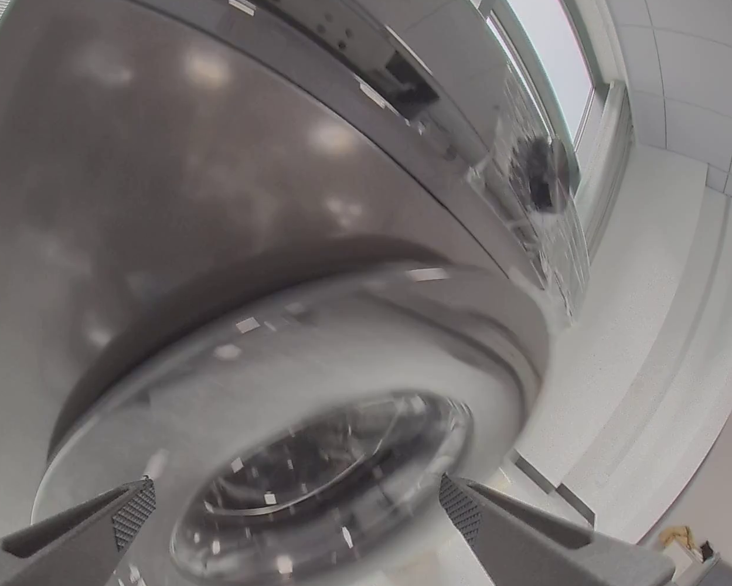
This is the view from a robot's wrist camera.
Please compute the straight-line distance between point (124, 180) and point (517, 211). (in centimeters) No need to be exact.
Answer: 22 cm
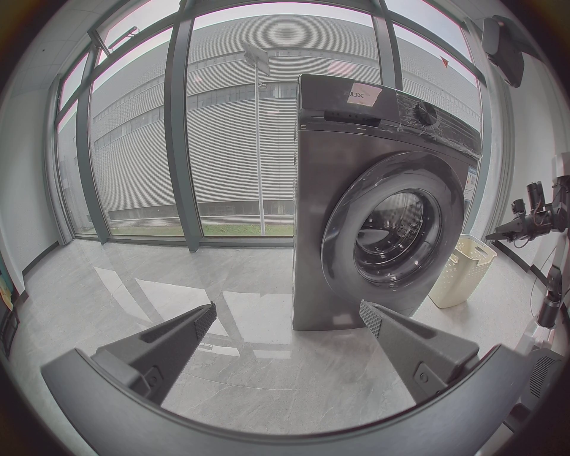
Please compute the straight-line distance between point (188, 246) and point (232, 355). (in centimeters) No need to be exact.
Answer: 93 cm
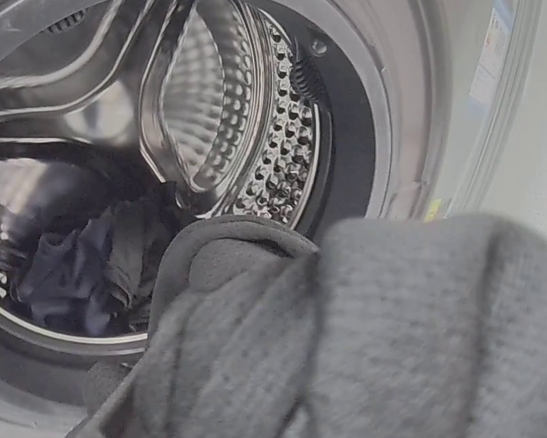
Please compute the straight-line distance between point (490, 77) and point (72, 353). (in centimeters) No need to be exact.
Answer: 45 cm
